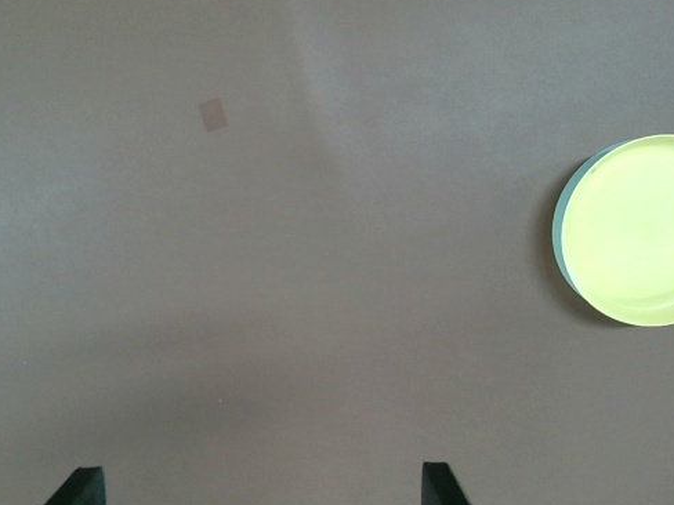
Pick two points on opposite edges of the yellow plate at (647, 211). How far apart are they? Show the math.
True size ≈ 18.8 cm
Edge pixels: (645, 138), (645, 324)
Size in pixels = 324 − 138 = 186 px
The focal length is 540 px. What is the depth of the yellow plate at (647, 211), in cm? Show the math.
Depth = focal length × true size ÷ size in pixels = 540 × 18.8 ÷ 186 = 54.6 cm
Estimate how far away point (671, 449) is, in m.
0.574
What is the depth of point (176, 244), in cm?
56.5
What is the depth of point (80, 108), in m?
0.550
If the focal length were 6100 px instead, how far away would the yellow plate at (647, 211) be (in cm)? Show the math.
Depth = focal length × true size ÷ size in pixels = 6100 × 18.8 ÷ 186 = 616.6 cm
